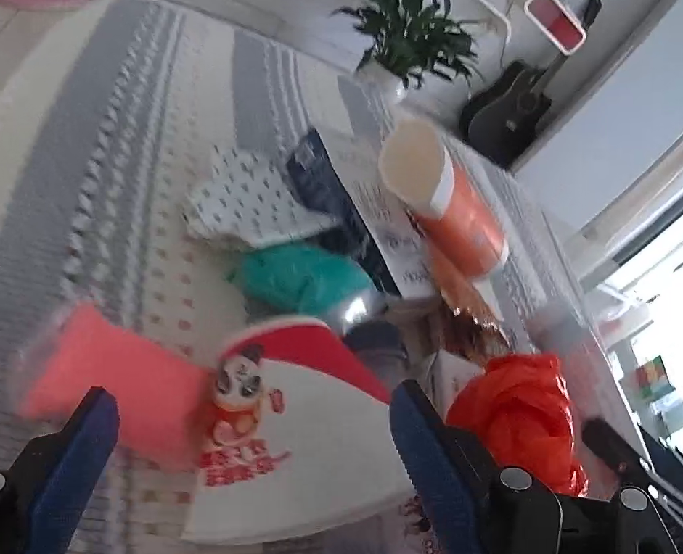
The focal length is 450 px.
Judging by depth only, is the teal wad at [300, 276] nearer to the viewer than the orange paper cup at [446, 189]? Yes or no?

yes

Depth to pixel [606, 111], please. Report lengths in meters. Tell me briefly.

Pixel [606, 111] has a depth from the camera of 1.735 m.

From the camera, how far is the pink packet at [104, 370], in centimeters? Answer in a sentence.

Looking through the camera, the pink packet at [104, 370] is about 13.4 cm away.

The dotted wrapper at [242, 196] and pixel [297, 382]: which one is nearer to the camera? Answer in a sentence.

Between the dotted wrapper at [242, 196] and pixel [297, 382], the one closer to the camera is pixel [297, 382].

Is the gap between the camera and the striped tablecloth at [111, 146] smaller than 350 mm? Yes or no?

yes

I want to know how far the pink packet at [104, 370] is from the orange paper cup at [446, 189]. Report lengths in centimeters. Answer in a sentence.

Measured in 3D, the distance from the pink packet at [104, 370] to the orange paper cup at [446, 189] is 21.0 cm.

